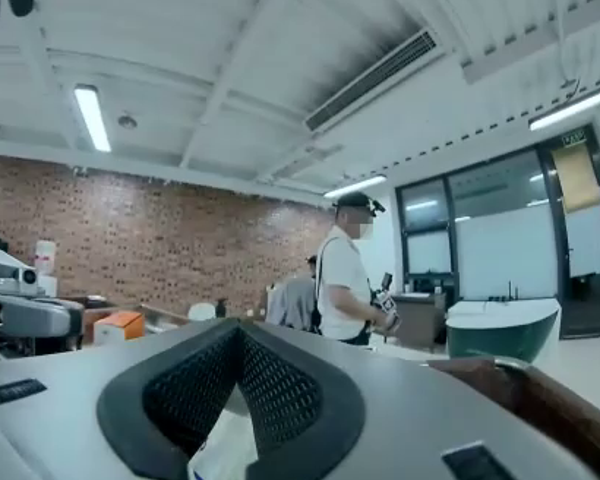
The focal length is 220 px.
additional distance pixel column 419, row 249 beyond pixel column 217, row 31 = 11 ft.
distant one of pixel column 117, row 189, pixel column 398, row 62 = Pixel column 117, row 189.
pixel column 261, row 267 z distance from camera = 16 ft.
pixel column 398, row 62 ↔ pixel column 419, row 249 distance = 13 ft.
